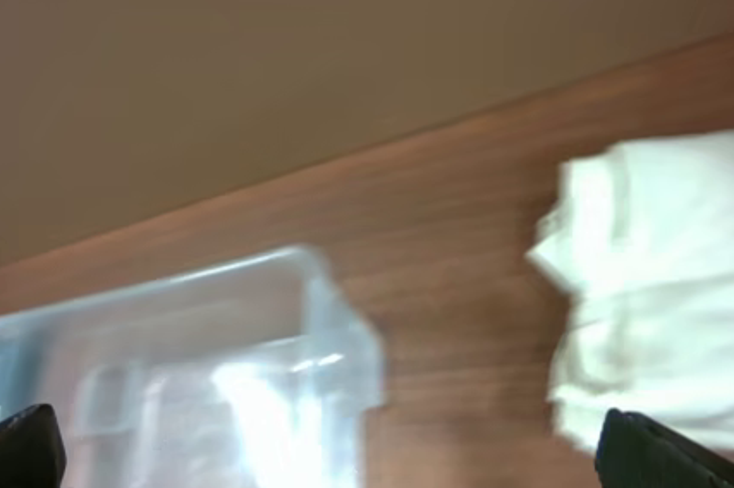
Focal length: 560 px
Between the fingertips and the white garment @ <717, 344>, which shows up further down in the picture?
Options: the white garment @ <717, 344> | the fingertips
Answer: the fingertips
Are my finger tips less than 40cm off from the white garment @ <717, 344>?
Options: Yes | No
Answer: Yes
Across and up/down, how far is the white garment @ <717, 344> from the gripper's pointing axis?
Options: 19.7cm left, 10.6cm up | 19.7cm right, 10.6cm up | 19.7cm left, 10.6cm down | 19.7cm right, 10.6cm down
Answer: 19.7cm right, 10.6cm down
